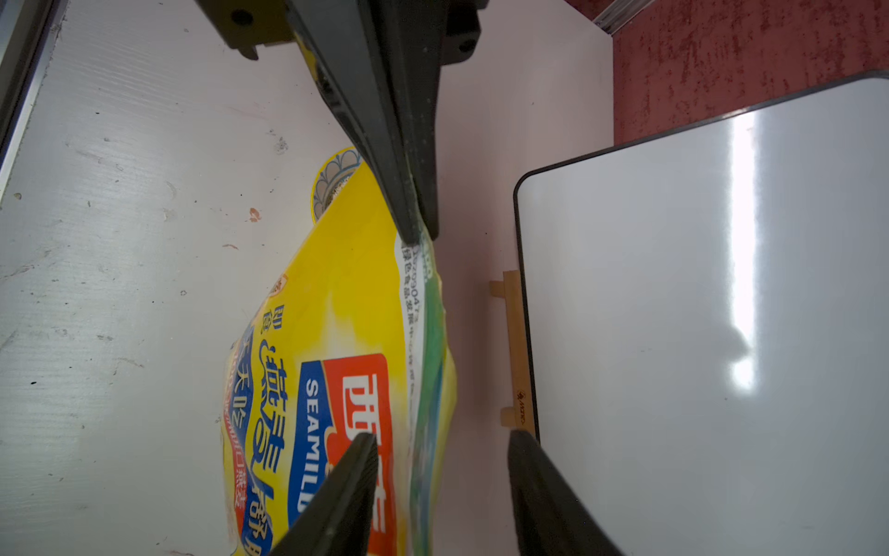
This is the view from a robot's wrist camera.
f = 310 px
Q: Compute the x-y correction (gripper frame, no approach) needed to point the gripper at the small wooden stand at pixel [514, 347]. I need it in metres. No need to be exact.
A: right 0.09 m, down 0.15 m
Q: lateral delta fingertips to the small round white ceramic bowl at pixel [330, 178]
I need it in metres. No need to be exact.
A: left 0.11 m
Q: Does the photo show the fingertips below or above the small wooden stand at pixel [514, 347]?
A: below
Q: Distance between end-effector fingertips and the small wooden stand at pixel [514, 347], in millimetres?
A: approximately 286 mm
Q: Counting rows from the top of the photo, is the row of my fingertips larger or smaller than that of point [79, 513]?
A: smaller
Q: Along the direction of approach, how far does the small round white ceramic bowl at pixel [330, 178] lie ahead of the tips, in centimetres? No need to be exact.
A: approximately 25 cm
